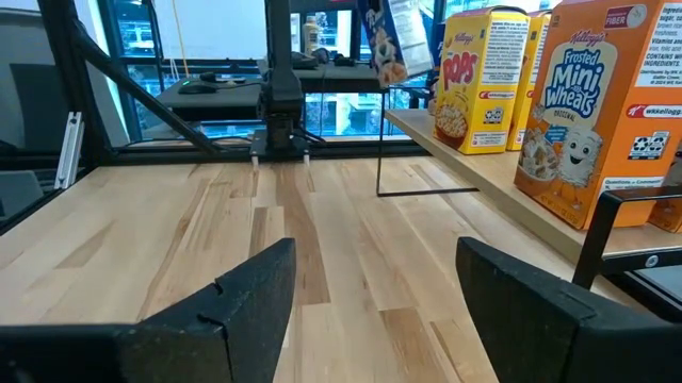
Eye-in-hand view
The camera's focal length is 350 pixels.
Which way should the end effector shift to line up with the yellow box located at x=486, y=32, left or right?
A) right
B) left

A) right

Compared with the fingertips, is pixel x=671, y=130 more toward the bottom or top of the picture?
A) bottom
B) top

B) top

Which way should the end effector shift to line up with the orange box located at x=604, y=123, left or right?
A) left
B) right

B) right

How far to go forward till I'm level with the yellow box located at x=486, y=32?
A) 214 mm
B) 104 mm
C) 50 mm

A) 214 mm

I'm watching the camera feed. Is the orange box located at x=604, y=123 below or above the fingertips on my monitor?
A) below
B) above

B) above

